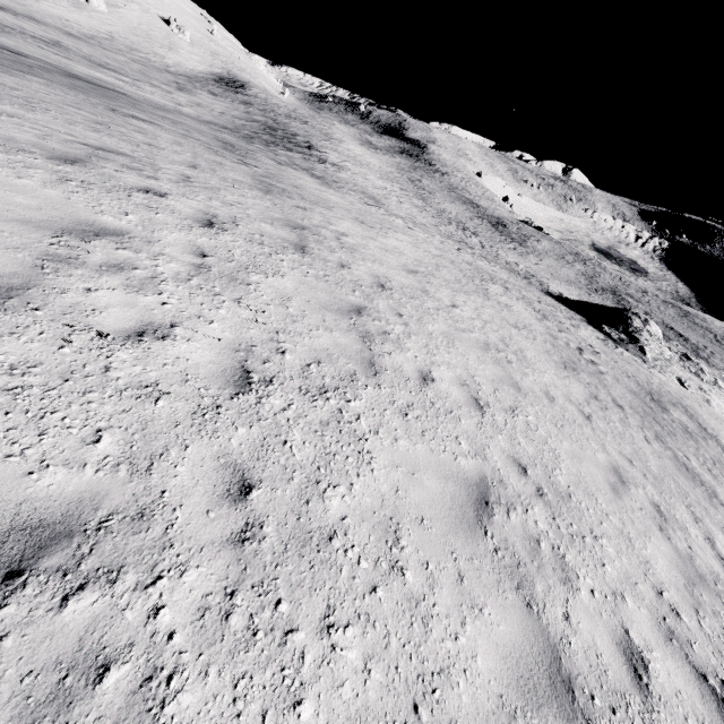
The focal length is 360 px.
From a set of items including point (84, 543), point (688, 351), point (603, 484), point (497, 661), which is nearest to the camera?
point (84, 543)

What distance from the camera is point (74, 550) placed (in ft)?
7.06

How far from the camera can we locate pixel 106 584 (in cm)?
210

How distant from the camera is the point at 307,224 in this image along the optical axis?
10398 millimetres

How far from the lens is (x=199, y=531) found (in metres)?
2.57

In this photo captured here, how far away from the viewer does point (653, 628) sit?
404 cm

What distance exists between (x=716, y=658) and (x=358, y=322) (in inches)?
250

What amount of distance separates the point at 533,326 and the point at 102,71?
4353cm

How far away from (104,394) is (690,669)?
6.42m

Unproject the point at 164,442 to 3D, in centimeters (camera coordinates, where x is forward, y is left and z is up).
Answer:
(297, 162, -66)

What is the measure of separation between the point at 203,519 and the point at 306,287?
4861mm

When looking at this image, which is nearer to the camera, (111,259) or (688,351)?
(111,259)

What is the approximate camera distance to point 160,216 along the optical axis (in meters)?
5.89

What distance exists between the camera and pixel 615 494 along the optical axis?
244 inches

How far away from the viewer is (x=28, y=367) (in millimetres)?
2869

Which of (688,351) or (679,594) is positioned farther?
(688,351)

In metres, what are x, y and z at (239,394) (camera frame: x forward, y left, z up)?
(3.81, 1.29, -0.34)

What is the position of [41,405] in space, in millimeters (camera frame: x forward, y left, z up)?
(2699, 2391, -325)

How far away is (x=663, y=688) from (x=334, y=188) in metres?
22.9

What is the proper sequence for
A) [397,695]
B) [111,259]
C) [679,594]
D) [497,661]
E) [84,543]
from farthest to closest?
[679,594] → [111,259] → [497,661] → [397,695] → [84,543]

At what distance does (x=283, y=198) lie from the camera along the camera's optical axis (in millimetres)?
11648

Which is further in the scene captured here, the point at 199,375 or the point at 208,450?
the point at 199,375

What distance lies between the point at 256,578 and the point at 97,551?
0.99m
